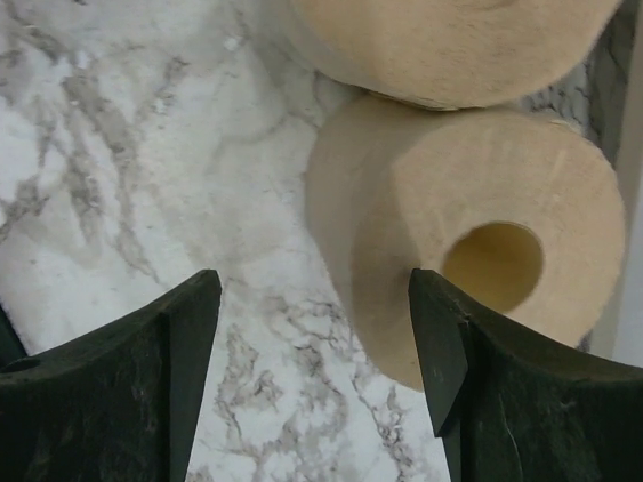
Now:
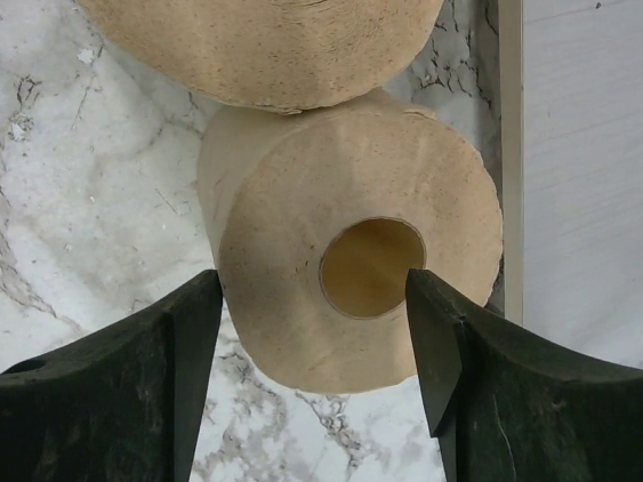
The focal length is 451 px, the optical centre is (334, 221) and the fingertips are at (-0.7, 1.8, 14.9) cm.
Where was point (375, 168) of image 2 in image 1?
[512, 173]
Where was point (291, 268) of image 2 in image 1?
[415, 259]
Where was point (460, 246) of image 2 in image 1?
[578, 263]
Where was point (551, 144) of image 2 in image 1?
out of view
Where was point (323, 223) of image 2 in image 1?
[455, 219]
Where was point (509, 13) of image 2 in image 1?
out of view
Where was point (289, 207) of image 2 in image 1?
[427, 199]
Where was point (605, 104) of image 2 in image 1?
out of view
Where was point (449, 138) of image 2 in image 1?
[587, 154]
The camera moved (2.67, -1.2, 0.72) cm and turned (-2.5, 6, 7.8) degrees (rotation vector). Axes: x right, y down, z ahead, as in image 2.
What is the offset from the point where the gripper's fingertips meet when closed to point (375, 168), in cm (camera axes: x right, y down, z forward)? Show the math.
Same point in image 1: (512, 173)
Lens distortion: small
With the camera's turn undone = (512, 173) rotated by (2.5, -6, -7.8) degrees = (451, 135)
Shift in x = 451 - 375 = 76 px
Pixels from centre = 451 - 334 = 117 px
Depth = (focal length · move right - pixels from centre · move ahead) / shift = (451 · 2.67 - 117 · 0.72) / 76 = (1204.17 - 84.24) / 76 = 1119.93 / 76 = 14.7 cm
Right of the camera = (x - centre x) · depth / focal length = (375 - 334) · 14.7 / 451 = 1.3 cm
Down from the camera = (y - centre y) · depth / focal length = (168 - 221) · 14.7 / 451 = -1.7 cm
Offset = (right, down, depth) - fingertips = (1.3, -1.7, 14.7) - (-0.7, 1.8, 14.9) = (2.0, -3.5, -0.2) cm
Is that point where the fingertips would close? no
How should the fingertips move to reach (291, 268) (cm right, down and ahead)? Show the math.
Same point in image 1: (415, 259)
Lens distortion: small
With the camera's turn undone = (415, 259) rotated by (2.5, -6, -7.8) degrees = (370, 231)
Shift in x = 370 - 291 = 79 px
Pixels from centre = 370 - 334 = 36 px
Depth = (focal length · move right - pixels from centre · move ahead) / shift = (451 · 2.67 - 36 · 0.72) / 79 = (1204.17 - 25.92) / 79 = 1178.25 / 79 = 14.9 cm
Right of the camera = (x - centre x) · depth / focal length = (291 - 334) · 14.9 / 451 = -1.4 cm
Down from the camera = (y - centre y) · depth / focal length = (268 - 221) · 14.9 / 451 = 1.6 cm
Offset = (right, down, depth) - fingertips = (-1.4, 1.6, 14.9) - (-0.7, 1.8, 14.9) = (-0.7, -0.2, 0.0) cm
Is that point where the fingertips would close? yes
